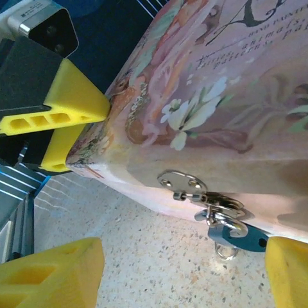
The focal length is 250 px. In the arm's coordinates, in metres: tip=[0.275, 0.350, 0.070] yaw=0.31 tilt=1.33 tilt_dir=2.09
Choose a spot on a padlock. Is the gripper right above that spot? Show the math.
Padlock: at (241, 236)
Going straight down, the gripper lands at: (260, 290)
Error right in the image ≈ 0.011 m, after correcting for the viewing angle (in raw pixels, the point is left of the landing spot)
Error up in the image ≈ 0.013 m
Image right, in the arm's axes = (cos(yaw), sin(yaw)) = (cos(0.31), sin(0.31)) = (0.952, 0.305)
Image up, in the arm's axes = (-sin(yaw), cos(yaw)) = (-0.305, 0.952)
Move = error right × image right + error up × image up = 0.011 × (0.952, 0.305) + 0.013 × (-0.305, 0.952) = (0.007, 0.016) m
New position = tip + move = (0.275, 0.350) + (0.007, 0.016) = (0.282, 0.366) m
Length of the move = √(0.007² + 0.016²) = 0.017 m
Lined up (within 0.02 m)? 0.017 < 0.02, so yes
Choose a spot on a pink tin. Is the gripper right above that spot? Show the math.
Pink tin: at (275, 84)
Going straight down, the gripper lands at: (260, 290)
Error right in the image ≈ 0.055 m
Error up in the image ≈ 0.019 m
Image right, in the arm's axes = (cos(yaw), sin(yaw)) = (cos(0.31), sin(0.31)) = (0.952, 0.305)
Image up, in the arm's axes = (-sin(yaw), cos(yaw)) = (-0.305, 0.952)
Move = error right × image right + error up × image up = 0.055 × (0.952, 0.305) + 0.019 × (-0.305, 0.952) = (0.047, 0.035) m
New position = tip + move = (0.275, 0.350) + (0.047, 0.035) = (0.322, 0.385) m
Length of the move = √(0.047² + 0.035²) = 0.059 m
Lined up (within 0.02 m)? 0.059 ≥ 0.02, so no
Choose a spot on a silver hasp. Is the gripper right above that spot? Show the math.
Silver hasp: at (182, 184)
Going straight down, the gripper lands at: (260, 290)
Error right in the image ≈ 0.011 m, after correcting for the viewing angle (in raw pixels, the point is left of the landing spot)
Error up in the image ≈ 0.017 m
Image right, in the arm's axes = (cos(yaw), sin(yaw)) = (cos(0.31), sin(0.31)) = (0.952, 0.305)
Image up, in the arm's axes = (-sin(yaw), cos(yaw)) = (-0.305, 0.952)
Move = error right × image right + error up × image up = 0.011 × (0.952, 0.305) + 0.017 × (-0.305, 0.952) = (0.005, 0.020) m
New position = tip + move = (0.275, 0.350) + (0.005, 0.020) = (0.280, 0.370) m
Length of the move = √(0.005² + 0.020²) = 0.021 m
Lined up (within 0.02 m)? 0.021 ≥ 0.02, so no
